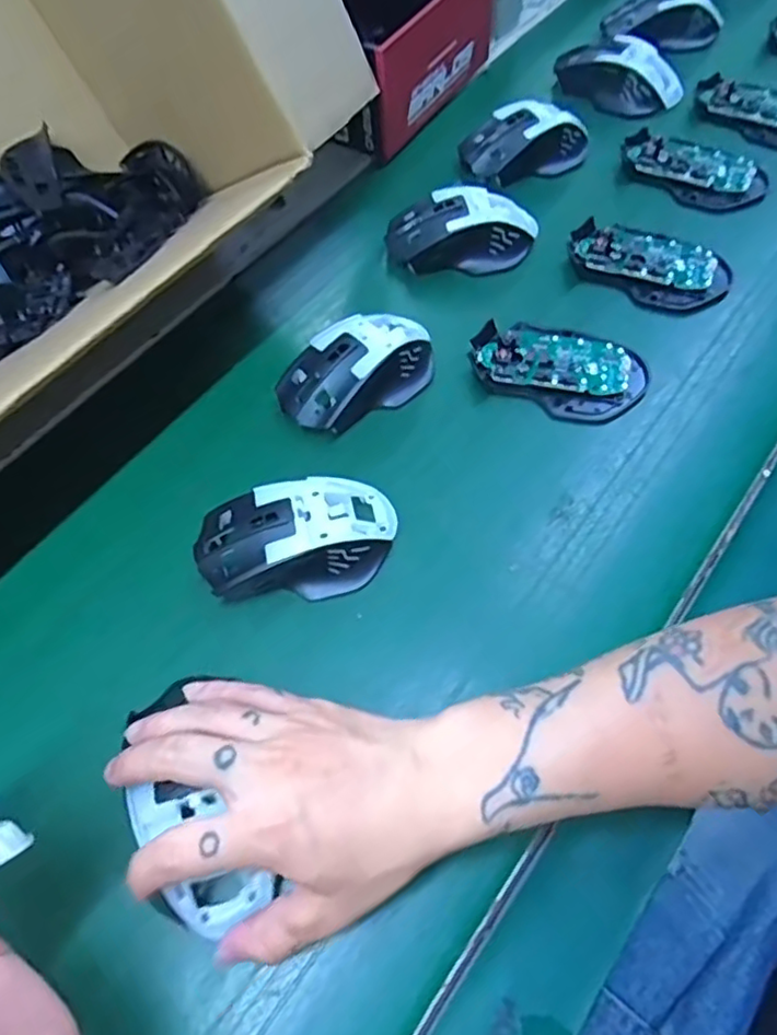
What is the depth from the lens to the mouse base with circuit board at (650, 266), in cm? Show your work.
Edges: (568, 249), (730, 289)
True span across the line of sight: about 12.4 cm
Span in the image = sqrt((730 - 568)^2 + (289 - 249)^2) = 167 px
Focal length: about 670 px
Depth = focal length * true span / span in the image = 670 * 12.4 / 167 = 49.7 cm
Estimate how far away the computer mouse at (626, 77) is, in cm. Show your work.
Edges: (556, 77), (679, 77)
True span across the line of sight: about 11.0 cm
Span in the image = 679 - 556 = 123 px
Depth = focal length * true span / span in the image = 670 * 11.0 / 123 = 59.9 cm
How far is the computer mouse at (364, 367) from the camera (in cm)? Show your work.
Edges: (279, 407), (430, 337)
True span across the line of sight: about 11.2 cm
Span in the image = sqrt((430 - 279)^2 + (407 - 337)^2) = 166 px
Depth = focal length * true span / span in the image = 670 * 11.2 / 166 = 45.2 cm
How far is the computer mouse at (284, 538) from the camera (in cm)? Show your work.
Edges: (194, 542), (394, 541)
True span across the line of sight: about 11.6 cm
Span in the image = sqrt((394 - 194)^2 + (542 - 541)^2) = 200 px
Depth = focal length * true span / span in the image = 670 * 11.6 / 200 = 38.9 cm
